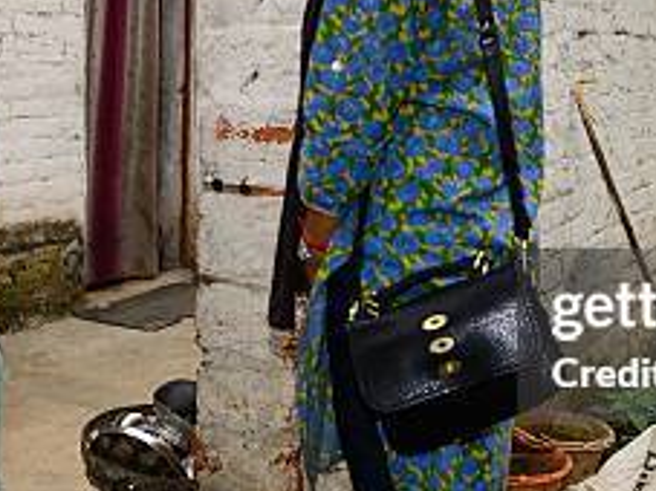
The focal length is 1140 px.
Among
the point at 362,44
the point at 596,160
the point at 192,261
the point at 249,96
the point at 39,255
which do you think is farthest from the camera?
the point at 192,261

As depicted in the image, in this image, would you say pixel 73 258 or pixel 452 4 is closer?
pixel 452 4

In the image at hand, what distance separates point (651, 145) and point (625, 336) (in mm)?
1180

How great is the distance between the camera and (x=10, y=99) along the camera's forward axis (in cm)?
665

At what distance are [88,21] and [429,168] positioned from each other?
19.3ft

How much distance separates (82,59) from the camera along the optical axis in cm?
717

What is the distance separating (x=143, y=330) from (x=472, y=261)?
5214mm

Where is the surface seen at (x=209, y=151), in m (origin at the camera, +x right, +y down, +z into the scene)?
(-0.31, -0.25, 2.98)

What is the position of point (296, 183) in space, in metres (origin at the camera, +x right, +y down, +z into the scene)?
(-0.06, -0.11, 2.01)

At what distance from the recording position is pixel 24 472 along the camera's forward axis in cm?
479

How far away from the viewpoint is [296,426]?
9.55 feet

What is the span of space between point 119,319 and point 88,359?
30.7 inches

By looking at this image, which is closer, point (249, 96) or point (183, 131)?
point (249, 96)

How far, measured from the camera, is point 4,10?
654 cm

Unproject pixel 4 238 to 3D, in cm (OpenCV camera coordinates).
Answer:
(-189, -5, 671)

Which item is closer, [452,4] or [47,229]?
[452,4]

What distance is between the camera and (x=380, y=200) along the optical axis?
1.95 meters

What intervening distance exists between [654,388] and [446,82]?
3888 millimetres

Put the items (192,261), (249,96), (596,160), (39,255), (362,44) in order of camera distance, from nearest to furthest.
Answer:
(362,44)
(249,96)
(596,160)
(39,255)
(192,261)

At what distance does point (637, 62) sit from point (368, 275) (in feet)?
15.0

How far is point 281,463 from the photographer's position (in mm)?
2922

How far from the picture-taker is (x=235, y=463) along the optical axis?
2.99 meters

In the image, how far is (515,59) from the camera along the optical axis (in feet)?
6.43
